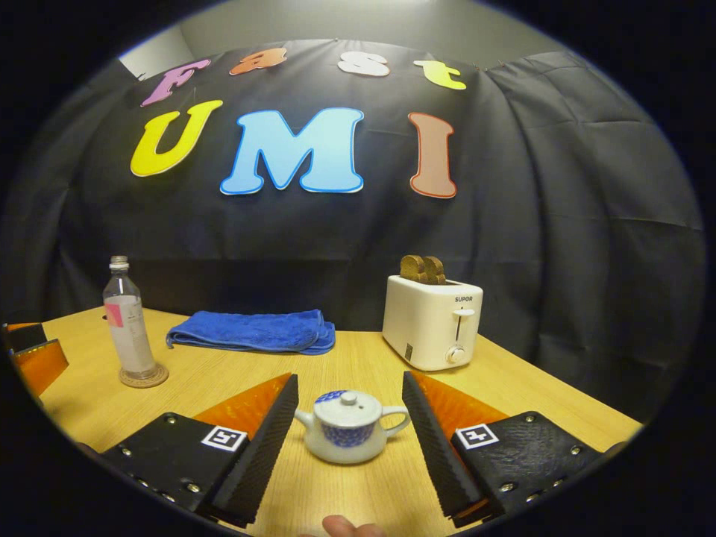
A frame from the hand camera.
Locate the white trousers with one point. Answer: I don't see any white trousers in this image.
